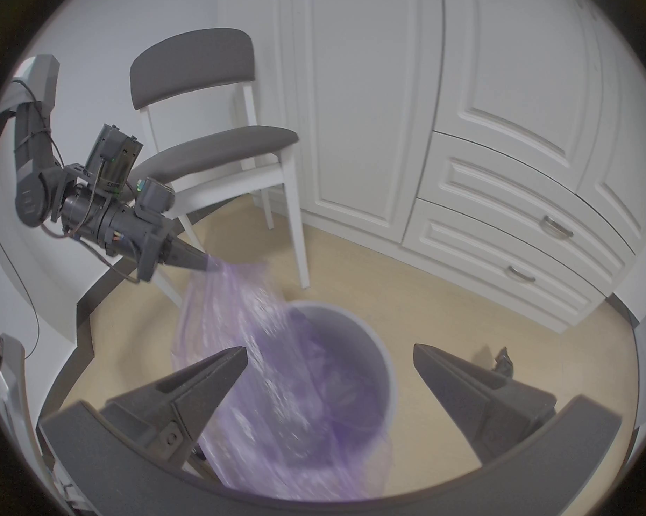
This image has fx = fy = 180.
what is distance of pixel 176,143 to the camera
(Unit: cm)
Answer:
Roughly 63.3 cm.
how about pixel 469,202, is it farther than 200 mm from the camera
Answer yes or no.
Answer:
Yes.
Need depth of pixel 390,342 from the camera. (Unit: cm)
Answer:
Roughly 44.4 cm.
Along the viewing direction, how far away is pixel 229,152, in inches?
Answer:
Roughly 9.2 in.
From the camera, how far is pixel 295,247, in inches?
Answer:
Roughly 17.9 in.
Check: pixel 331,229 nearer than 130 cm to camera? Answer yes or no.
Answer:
Yes.
